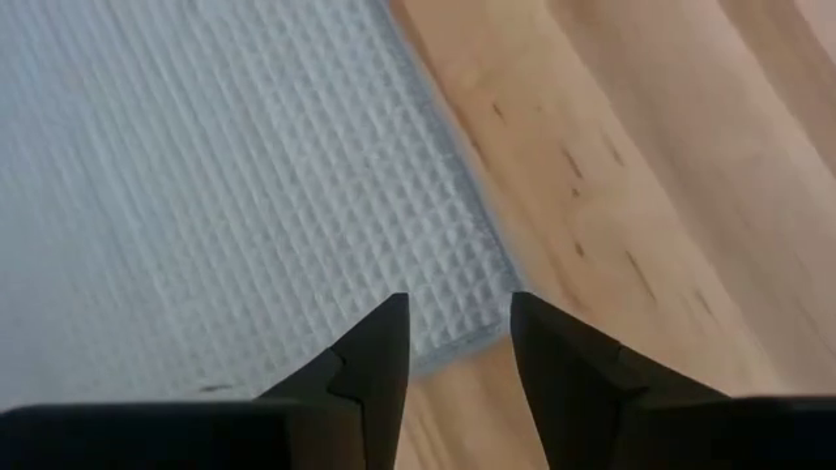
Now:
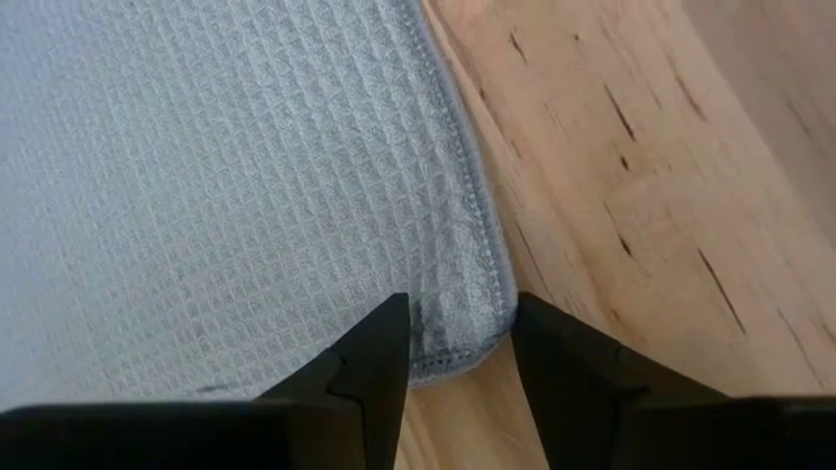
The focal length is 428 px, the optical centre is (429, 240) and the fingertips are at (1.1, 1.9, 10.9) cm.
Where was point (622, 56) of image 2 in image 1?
[570, 122]
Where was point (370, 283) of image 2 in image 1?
[381, 292]
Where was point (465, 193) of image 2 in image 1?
[474, 215]
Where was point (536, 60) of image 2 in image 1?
[512, 122]
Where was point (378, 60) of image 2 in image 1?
[389, 114]
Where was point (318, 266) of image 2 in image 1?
[330, 282]
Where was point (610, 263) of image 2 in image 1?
[569, 263]
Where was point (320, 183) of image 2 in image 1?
[334, 210]
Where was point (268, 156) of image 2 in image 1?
[281, 187]
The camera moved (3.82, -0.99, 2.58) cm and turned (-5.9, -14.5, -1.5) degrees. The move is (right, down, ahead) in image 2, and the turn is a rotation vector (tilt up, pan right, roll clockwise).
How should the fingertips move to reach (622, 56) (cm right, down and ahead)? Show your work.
Match in image 1: (570, 122)
Lens distortion: small
Without the rotation = (570, 122) rotated by (5.9, 14.5, 1.5) degrees = (717, 59)
Shift in x = 717 - 622 = 95 px
Pixels from centre = 717 - 429 = 288 px
Depth = (focal length * move right - pixels from centre * move ahead) / shift = (428 * 3.82 - 288 * 2.58) / 95 = (1634.96 - 743.04) / 95 = 891.92 / 95 = 9.4 cm
Right of the camera = (x - centre x) * depth / focal length = (622 - 429) * 9.4 / 428 = 4.2 cm
Down from the camera = (y - centre y) * depth / focal length = (56 - 240) * 9.4 / 428 = -4.0 cm
Offset = (right, down, depth) - fingertips = (4.2, -4.0, 9.4) - (1.1, 1.9, 10.9) = (3.1, -5.9, -1.5) cm
Is that point where the fingertips would close? no
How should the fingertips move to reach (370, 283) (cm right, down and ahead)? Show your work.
Match in image 1: (381, 292)
Lens distortion: small
Without the rotation = (381, 292) rotated by (5.9, 14.5, 1.5) degrees = (489, 248)
Shift in x = 489 - 370 = 119 px
Pixels from centre = 489 - 429 = 60 px
Depth = (focal length * move right - pixels from centre * move ahead) / shift = (428 * 3.82 - 60 * 2.58) / 119 = (1634.96 - 154.8) / 119 = 1480.16 / 119 = 12.4 cm
Right of the camera = (x - centre x) * depth / focal length = (370 - 429) * 12.4 / 428 = -1.7 cm
Down from the camera = (y - centre y) * depth / focal length = (283 - 240) * 12.4 / 428 = 1.2 cm
Offset = (right, down, depth) - fingertips = (-1.7, 1.2, 12.4) - (1.1, 1.9, 10.9) = (-2.8, -0.7, 1.5) cm
Is that point where the fingertips would close? no
